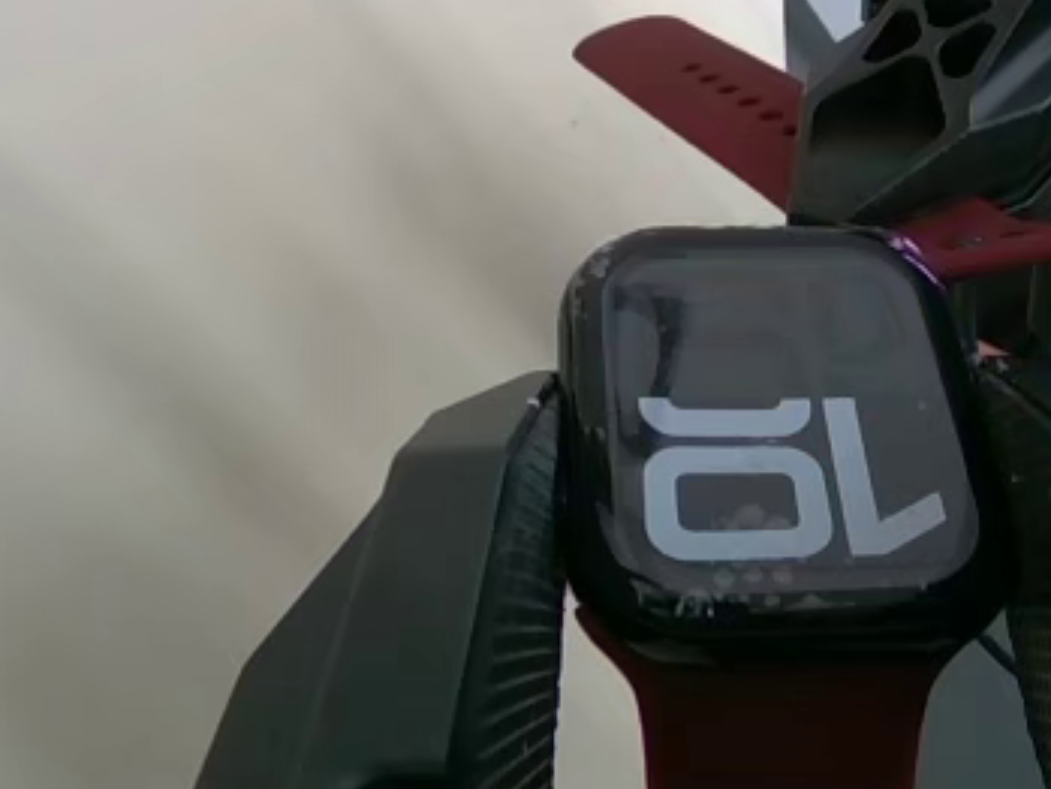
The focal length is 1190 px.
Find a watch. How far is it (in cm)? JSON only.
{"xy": [784, 528], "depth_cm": 8.6}
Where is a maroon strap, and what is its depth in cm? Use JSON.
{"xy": [778, 763], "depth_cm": 8.7}
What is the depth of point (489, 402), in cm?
9.5
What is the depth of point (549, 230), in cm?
28.3
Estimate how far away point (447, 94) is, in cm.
27.7
